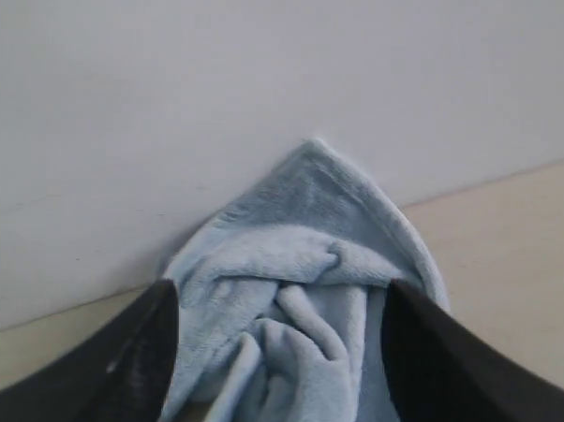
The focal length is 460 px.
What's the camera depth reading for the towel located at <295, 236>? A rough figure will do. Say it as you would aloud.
four hundred forty-two millimetres

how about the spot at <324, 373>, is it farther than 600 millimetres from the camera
no

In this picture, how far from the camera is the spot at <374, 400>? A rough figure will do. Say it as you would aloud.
three hundred thirty-seven millimetres

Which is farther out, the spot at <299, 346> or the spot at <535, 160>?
the spot at <535, 160>

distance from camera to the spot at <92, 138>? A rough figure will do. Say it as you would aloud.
three hundred sixty-three millimetres

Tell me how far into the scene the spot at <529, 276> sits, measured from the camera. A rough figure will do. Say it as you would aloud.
three hundred seventy-six millimetres

